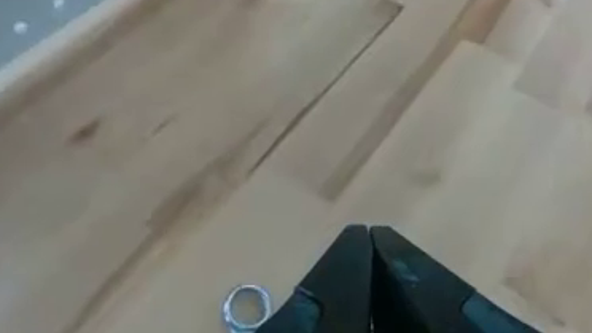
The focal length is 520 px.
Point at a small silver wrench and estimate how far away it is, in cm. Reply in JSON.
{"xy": [242, 314], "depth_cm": 22.6}
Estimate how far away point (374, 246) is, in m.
0.094
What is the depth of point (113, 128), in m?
0.273
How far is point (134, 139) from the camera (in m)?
0.270
